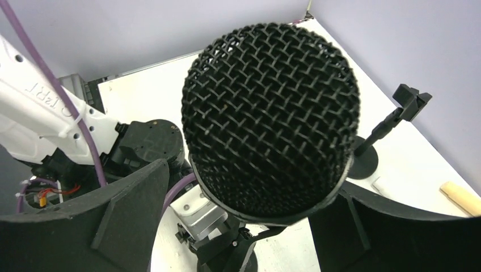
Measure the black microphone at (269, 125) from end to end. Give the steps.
Physical span ≈ 6.4 cm
Opposite edges: (264, 224), (275, 23)
Span in the image = sqrt((275 - 264)^2 + (224 - 23)^2) = 201 px
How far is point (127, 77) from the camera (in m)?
0.67
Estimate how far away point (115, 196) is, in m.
0.09
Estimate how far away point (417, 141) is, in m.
0.61
